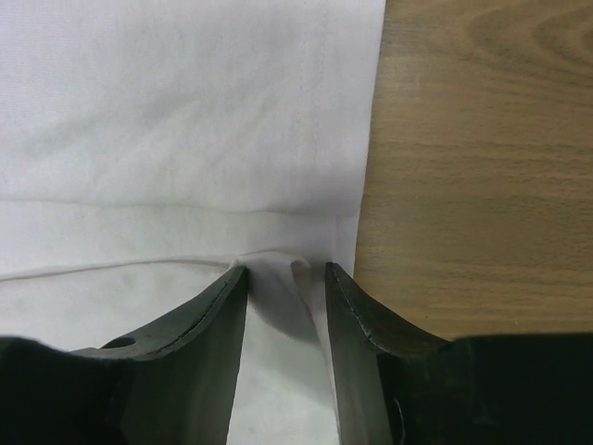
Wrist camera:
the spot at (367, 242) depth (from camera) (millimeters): 150
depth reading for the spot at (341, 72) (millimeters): 125
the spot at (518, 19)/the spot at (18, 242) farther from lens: spot at (18, 242)
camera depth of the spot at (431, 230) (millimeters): 148
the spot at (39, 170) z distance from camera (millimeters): 138
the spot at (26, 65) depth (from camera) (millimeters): 123
